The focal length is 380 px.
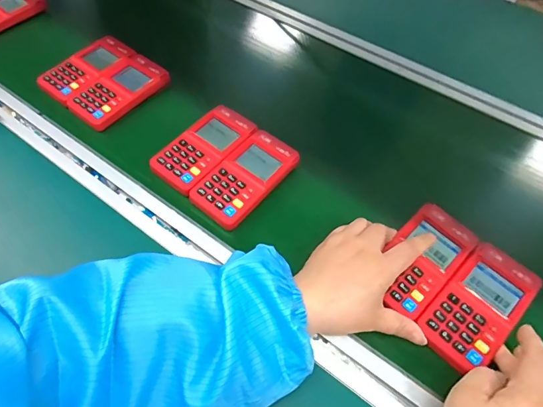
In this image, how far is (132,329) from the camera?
296 mm

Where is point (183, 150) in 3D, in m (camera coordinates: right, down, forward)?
(-0.112, -0.067, 0.484)

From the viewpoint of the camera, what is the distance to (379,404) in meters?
0.362

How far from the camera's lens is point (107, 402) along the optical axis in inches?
11.59

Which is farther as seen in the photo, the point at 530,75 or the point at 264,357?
the point at 530,75

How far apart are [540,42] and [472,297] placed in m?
0.538

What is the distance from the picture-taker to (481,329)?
0.385 m

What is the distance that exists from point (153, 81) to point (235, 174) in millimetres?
203

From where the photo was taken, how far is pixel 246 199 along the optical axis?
1.477 feet

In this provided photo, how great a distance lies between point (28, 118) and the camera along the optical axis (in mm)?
543

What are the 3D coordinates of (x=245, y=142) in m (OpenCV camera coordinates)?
(-0.034, -0.079, 0.494)

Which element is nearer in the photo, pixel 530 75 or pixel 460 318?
pixel 460 318

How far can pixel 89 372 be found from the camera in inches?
10.25

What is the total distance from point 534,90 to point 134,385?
2.646ft

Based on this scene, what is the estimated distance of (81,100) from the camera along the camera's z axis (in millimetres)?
524

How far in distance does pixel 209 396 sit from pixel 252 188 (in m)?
0.235

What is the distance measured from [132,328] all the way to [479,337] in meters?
0.319

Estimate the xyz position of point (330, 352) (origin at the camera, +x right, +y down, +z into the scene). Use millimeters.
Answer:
(58, 148, 386)

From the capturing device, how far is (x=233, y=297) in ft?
1.051

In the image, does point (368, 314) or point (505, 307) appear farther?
point (505, 307)

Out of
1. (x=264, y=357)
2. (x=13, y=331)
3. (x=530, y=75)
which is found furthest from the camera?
(x=530, y=75)

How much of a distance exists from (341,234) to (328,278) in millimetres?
54

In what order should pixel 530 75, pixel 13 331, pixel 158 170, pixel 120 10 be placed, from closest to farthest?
pixel 13 331, pixel 158 170, pixel 530 75, pixel 120 10
